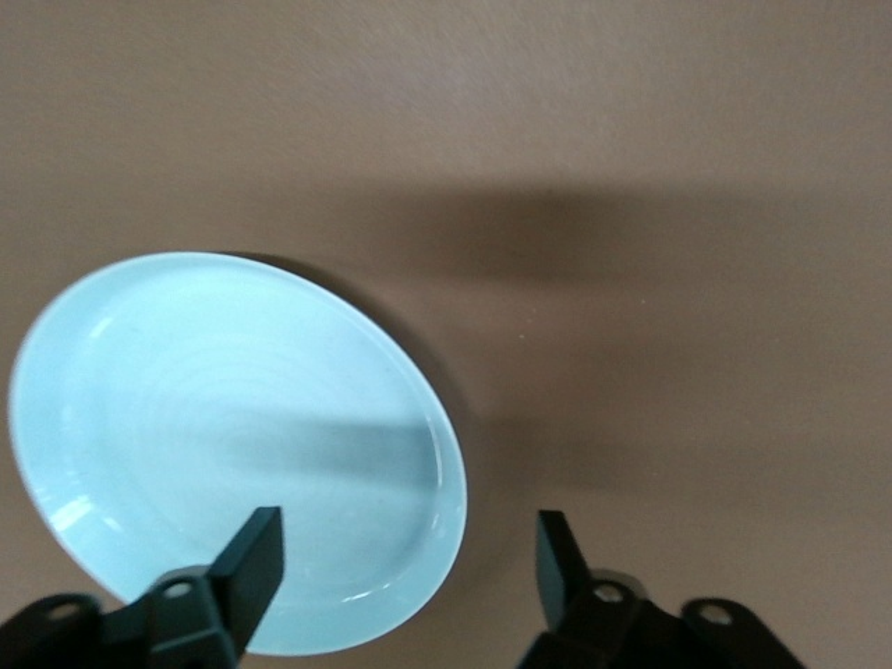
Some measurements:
Give me the depth of the plate at x=209, y=431. In inches, please.
Answer:
About 8.9 in.
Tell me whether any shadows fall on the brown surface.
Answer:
Yes, there are shadows.
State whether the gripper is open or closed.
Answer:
The gripper is open, with its two jaws spread apart.
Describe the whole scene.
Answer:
A light blue plate with nothing on it rests on a plain brown surface, on the left side of the view. Two black gripper jaws reach in from the bottom edge, the left one overlapping the plate. Soft shadows fall across the plate and the surface to its right.
You're looking through the wrist camera. How would you move to aim straight at the plate at x=209, y=431, in inches?
Answer:
3.5 in to the left and 0.5 in up.
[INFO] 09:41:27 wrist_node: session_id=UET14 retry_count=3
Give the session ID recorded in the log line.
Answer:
UET14
